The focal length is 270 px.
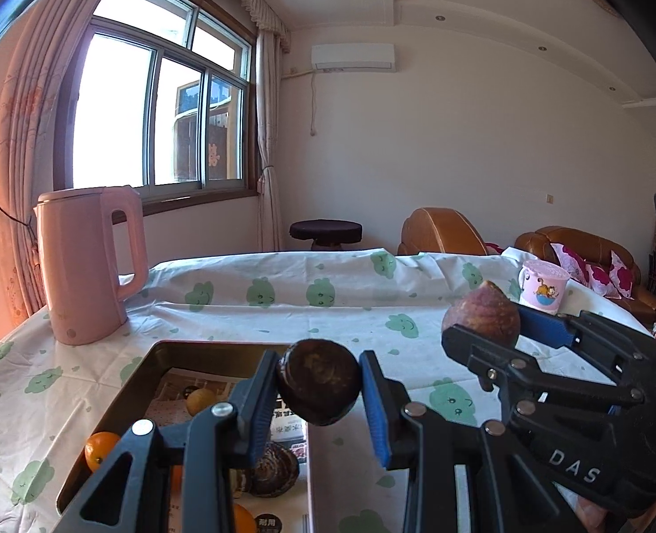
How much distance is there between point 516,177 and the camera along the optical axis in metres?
2.100

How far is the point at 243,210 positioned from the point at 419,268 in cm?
191.4

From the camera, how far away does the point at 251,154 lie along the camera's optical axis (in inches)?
85.62

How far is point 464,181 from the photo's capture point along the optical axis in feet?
7.336

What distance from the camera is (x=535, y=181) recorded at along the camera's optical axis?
2.054m

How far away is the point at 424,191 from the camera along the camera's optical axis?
2346 millimetres

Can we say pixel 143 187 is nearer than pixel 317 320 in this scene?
No

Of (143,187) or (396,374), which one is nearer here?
(396,374)

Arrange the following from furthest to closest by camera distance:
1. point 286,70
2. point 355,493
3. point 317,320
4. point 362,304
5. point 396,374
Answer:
point 286,70
point 362,304
point 317,320
point 396,374
point 355,493

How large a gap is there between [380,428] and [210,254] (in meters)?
1.838

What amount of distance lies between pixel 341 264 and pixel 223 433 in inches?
15.30

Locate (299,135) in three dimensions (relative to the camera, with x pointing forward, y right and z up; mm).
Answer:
(2398, -265, 1277)

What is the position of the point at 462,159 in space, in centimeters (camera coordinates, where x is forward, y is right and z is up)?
(218.3, 126.2, 102.1)

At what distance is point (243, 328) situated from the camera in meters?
0.324

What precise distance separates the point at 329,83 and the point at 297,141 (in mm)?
692

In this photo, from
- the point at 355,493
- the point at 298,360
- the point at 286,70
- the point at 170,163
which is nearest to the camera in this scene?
the point at 298,360

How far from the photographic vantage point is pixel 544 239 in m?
1.895

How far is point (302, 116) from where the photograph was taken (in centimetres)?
233.7

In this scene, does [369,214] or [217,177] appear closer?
[217,177]

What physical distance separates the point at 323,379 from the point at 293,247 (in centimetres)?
242.1

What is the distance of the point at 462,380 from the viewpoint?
24.1cm

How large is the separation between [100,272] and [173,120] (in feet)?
5.024

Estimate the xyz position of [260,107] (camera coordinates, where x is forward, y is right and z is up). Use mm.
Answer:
(1979, -558, 1374)
